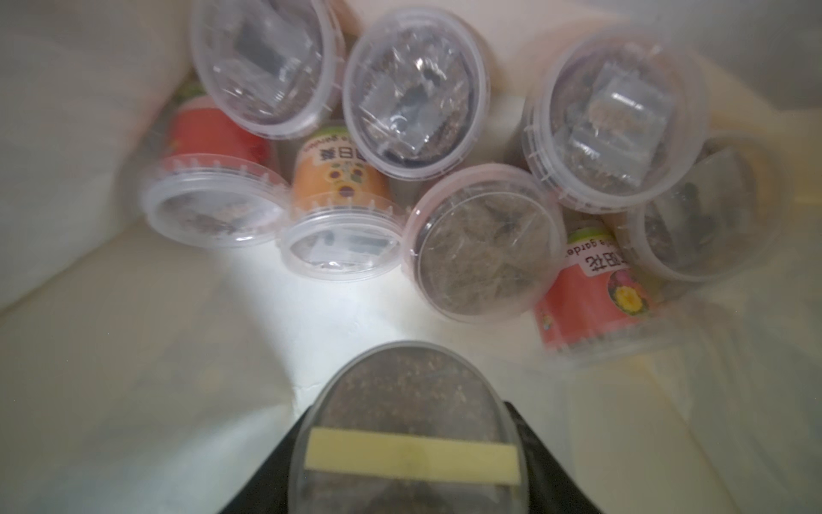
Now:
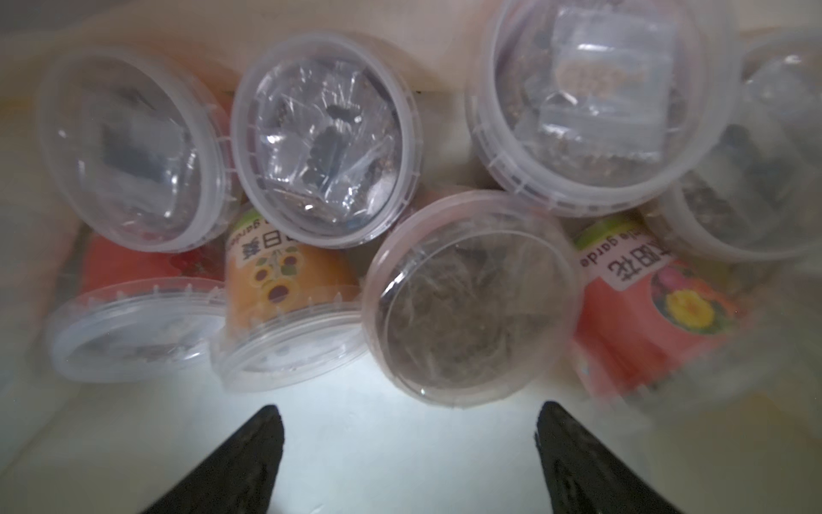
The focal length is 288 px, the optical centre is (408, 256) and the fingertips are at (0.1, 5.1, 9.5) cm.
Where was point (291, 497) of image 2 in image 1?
[296, 373]
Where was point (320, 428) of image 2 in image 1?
[329, 326]
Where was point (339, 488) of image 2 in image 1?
[335, 374]
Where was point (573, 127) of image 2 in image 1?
[591, 147]
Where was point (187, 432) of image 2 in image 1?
[215, 298]
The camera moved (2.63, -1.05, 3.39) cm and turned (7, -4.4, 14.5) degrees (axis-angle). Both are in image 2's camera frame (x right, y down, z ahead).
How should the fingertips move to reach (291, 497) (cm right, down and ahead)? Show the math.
In image 1: (296, 373)
Lens distortion: small, but non-square pixels can throw off triangulation
Depth by eye: about 16.1 cm
Right of the camera: about -6.6 cm
Down from the camera: about 12.6 cm
Offset = (right, down, depth) - fingertips = (-6.6, 12.6, 16.1) - (0.1, 5.1, 9.5) = (-6.7, 7.5, 6.6) cm
Would the fingertips close on that exact spot? no
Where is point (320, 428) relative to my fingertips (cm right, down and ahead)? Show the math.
In image 1: (329, 326)
Lens distortion: small
Corrected for the turn = (329, 326) rotated by (-7, 4.4, -14.5) degrees = (374, 378)
Shift in x = 374 - 320 = 54 px
Pixels from centre = 374 - 408 = -34 px
Depth = (focal length * move right - pixels from centre * move ahead) / shift = (288 * 2.63 - (-34) * 3.39) / 54 = (757.44 - (-115.26)) / 54 = 872.7 / 54 = 16.2 cm
Right of the camera: about -5.0 cm
Down from the camera: about 9.1 cm
Offset = (right, down, depth) - fingertips = (-5.0, 9.1, 16.2) - (0.1, 5.1, 9.5) = (-5.1, 4.0, 6.7) cm
Would the fingertips close on that exact spot? no
